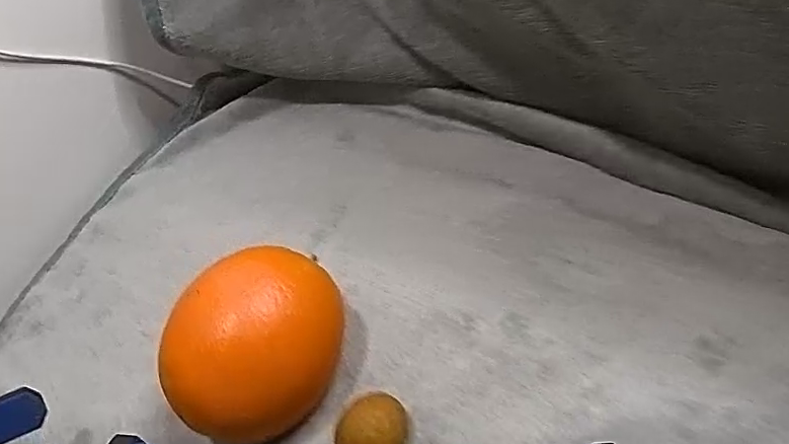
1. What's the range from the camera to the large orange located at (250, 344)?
That's 20 cm.
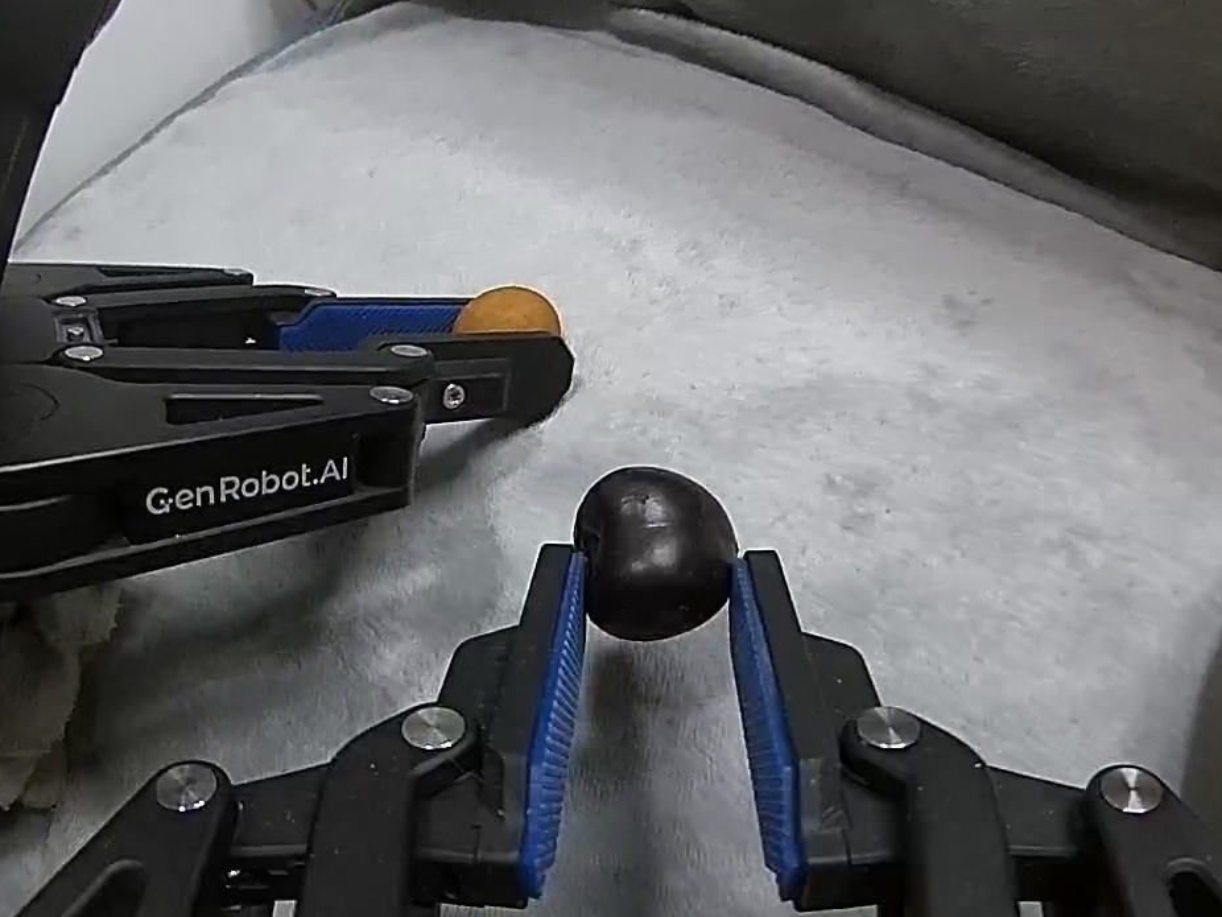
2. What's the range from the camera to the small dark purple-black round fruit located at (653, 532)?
That's 12 cm.
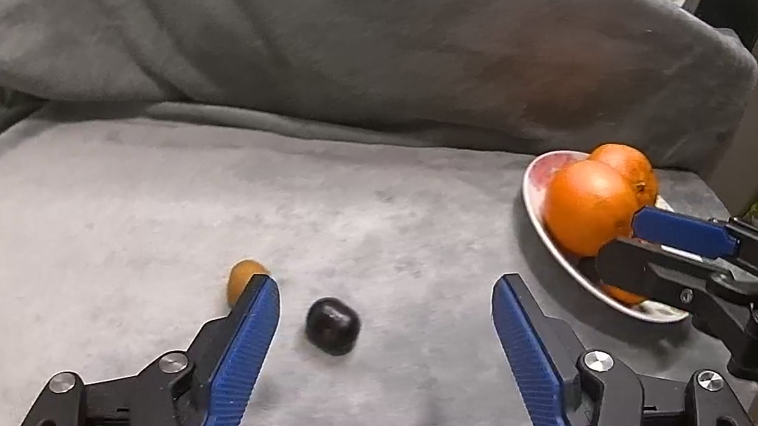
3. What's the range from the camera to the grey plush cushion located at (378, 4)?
That's 26 cm.
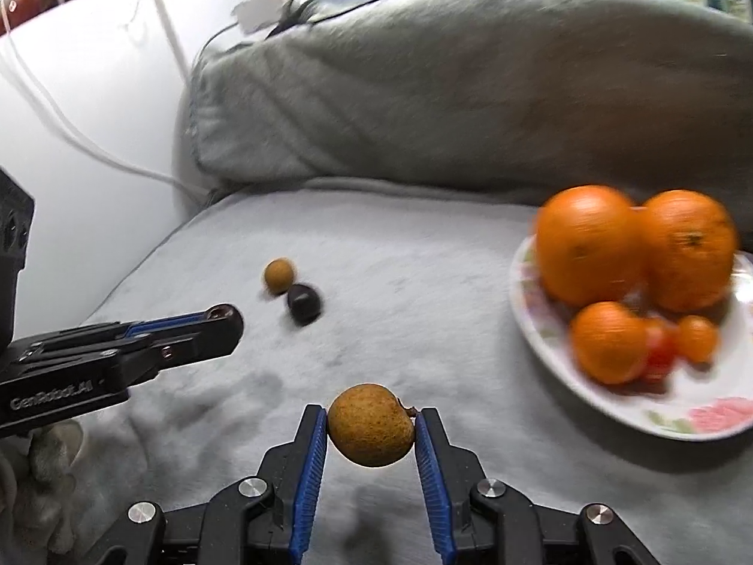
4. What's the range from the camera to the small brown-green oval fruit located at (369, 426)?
That's 11 cm.
